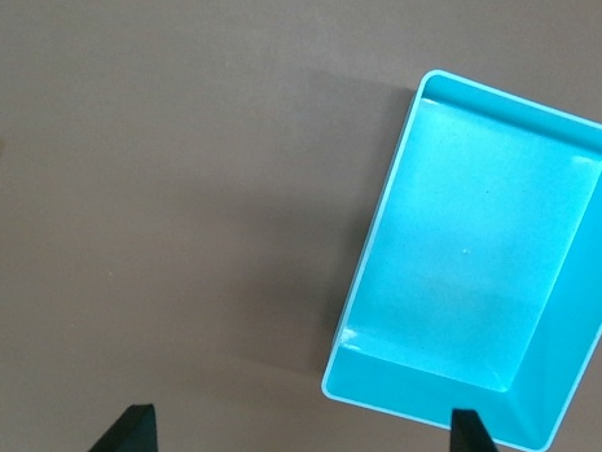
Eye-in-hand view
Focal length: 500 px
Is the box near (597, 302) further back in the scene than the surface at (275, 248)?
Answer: No.
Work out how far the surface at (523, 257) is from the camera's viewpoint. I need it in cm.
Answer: 54.5 cm.
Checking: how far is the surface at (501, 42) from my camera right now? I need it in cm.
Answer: 50.2 cm.
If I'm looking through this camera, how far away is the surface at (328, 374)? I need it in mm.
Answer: 513 mm.
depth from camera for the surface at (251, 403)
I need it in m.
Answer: 0.603 m.
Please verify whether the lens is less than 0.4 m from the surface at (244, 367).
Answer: No.
